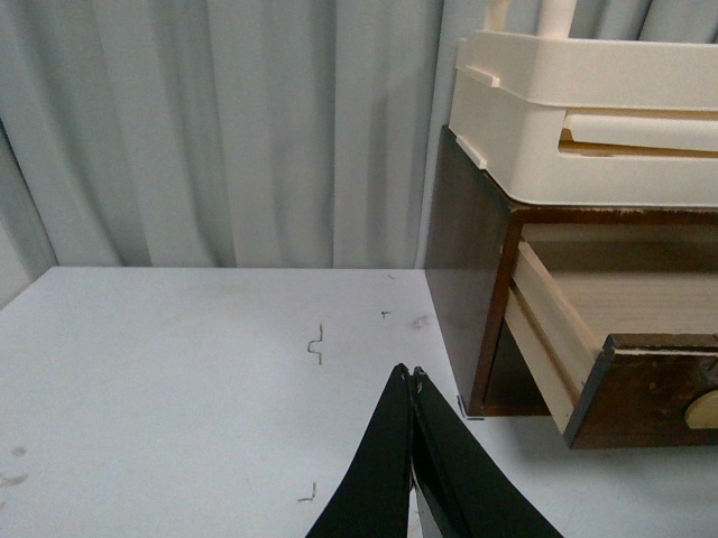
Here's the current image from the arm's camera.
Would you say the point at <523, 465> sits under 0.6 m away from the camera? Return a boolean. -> true
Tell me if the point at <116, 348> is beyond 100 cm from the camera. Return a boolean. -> false
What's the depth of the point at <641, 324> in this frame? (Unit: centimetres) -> Relative to the camera, the point at <641, 324> sits at a depth of 35.7 cm.
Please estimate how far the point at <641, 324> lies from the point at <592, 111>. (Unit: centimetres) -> In the real scene, the point at <641, 324> and the point at <592, 111> are separated by 17.7 cm, point to point.
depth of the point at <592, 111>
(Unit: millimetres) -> Relative to the camera, the point at <592, 111> sits at a depth of 293 mm.
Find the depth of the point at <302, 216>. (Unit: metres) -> The depth of the point at <302, 216> is 0.615 m.
